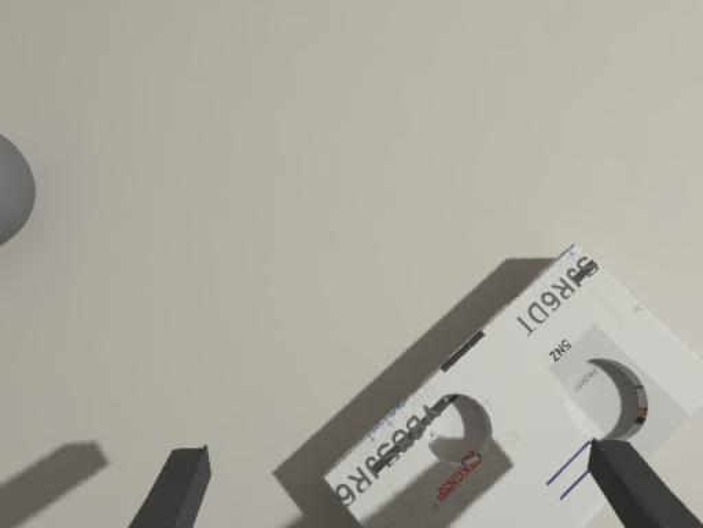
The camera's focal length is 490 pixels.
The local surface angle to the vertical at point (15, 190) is 1°.
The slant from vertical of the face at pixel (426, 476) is 90°.
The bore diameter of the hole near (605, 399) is 2.1 cm.
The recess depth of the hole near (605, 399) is 0.5 cm.
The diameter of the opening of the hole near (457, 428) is 1.8 cm.
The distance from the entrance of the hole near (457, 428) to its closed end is 0.6 cm.
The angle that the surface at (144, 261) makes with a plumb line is 90°.
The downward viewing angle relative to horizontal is 74°.
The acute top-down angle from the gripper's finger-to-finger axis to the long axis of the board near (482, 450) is 40°.
